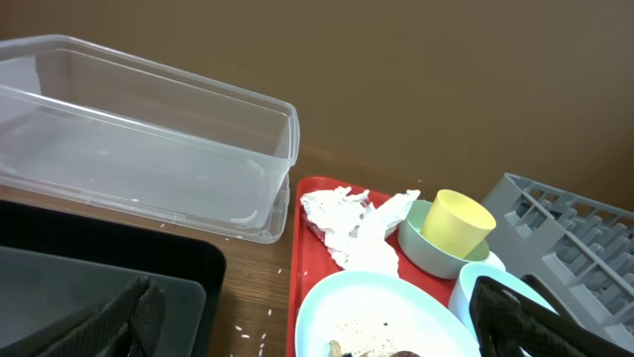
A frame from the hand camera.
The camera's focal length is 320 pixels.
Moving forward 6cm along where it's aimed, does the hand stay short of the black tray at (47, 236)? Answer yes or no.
yes
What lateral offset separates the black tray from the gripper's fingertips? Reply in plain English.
From here, 21.9cm left.
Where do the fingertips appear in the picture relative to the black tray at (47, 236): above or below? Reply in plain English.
In the picture, the fingertips are below the black tray at (47, 236).
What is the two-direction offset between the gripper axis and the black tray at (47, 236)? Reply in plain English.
You'd move 21.9cm left and 8.3cm down.
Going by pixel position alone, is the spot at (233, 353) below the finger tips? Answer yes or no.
Yes.
